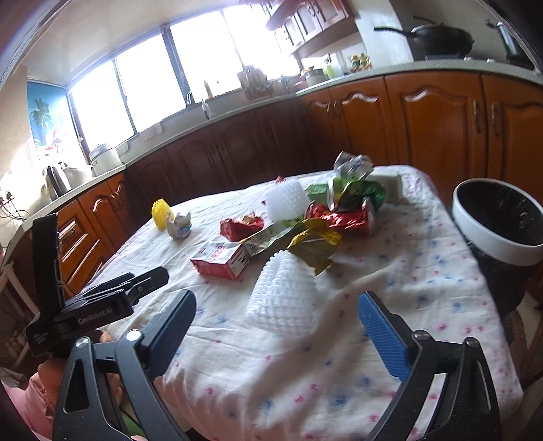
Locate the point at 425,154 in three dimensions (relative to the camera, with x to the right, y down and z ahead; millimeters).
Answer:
(599, -313, 633)

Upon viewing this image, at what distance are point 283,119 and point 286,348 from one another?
5.096 ft

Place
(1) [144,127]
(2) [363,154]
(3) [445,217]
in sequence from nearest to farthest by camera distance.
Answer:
(3) [445,217] < (2) [363,154] < (1) [144,127]

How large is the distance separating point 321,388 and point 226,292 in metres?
0.170

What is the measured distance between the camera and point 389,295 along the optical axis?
0.173 metres

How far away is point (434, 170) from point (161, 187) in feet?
5.358

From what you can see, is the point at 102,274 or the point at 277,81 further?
the point at 277,81

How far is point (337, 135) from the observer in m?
1.159

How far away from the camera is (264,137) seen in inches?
56.09

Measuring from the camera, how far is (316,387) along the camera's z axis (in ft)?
0.419

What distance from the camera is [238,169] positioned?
147.9cm

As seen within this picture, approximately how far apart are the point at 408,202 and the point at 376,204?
76mm

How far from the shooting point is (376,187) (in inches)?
10.28

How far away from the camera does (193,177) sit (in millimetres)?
1394

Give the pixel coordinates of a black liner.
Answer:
[497,220]

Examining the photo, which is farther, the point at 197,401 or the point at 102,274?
the point at 102,274

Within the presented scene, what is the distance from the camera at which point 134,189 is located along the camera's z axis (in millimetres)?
1272

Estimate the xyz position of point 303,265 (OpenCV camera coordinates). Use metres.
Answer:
(0.026, 0.031, 0.195)
